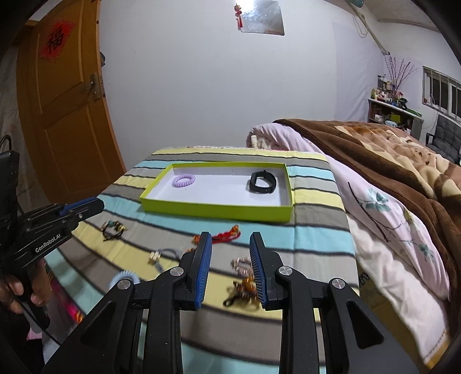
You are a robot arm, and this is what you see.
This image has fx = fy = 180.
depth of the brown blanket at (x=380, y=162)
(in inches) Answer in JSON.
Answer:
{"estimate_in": 18.3}
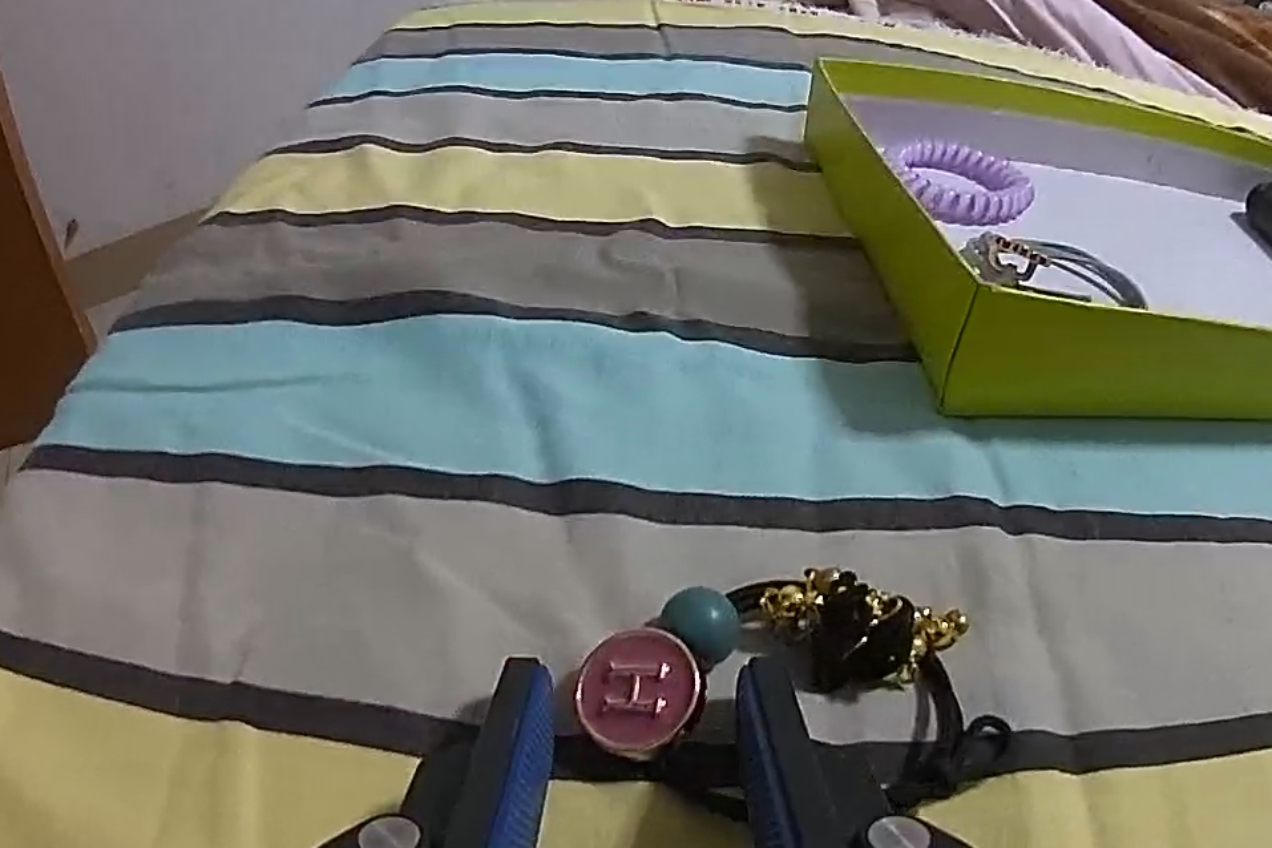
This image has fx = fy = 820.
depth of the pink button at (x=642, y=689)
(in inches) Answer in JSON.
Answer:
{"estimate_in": 4.8}
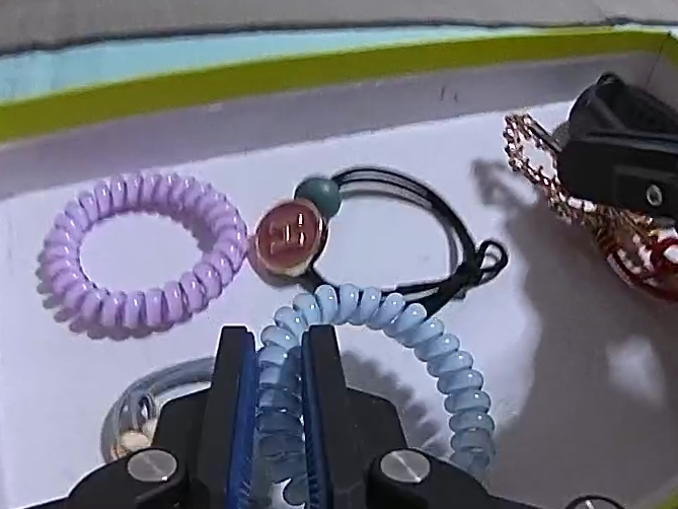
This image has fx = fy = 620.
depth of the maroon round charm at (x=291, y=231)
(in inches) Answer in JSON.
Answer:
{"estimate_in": 6.6}
